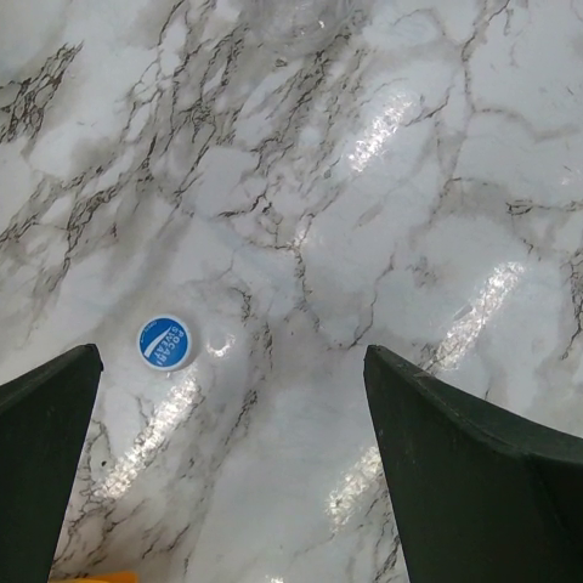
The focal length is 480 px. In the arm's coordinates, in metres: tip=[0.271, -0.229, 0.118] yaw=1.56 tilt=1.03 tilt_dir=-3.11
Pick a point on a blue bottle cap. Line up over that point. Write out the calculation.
Blue bottle cap: at (164, 340)
Going straight down, the gripper lands at: (252, 363)
Error right in the picture ≈ -0.042 m
Error up in the picture ≈ 0.012 m
Picture right, in the arm's axes = (cos(yaw), sin(yaw)) = (cos(1.56), sin(1.56)) = (0.011, 1.000)
Picture up, in the arm's axes = (-sin(yaw), cos(yaw)) = (-1.000, 0.011)
Move = error right · picture right + error up · picture up = -0.042 · (0.011, 1.000) + 0.012 · (-1.000, 0.011) = (-0.012, -0.042) m
Goal = tip + move = (0.271, -0.229) + (-0.012, -0.042) = (0.259, -0.271) m
Distance to move = √((-0.012)² + (-0.042)²) = 0.044 m
Lined up already (within 0.02 m)? 0.044 ≥ 0.02, so no
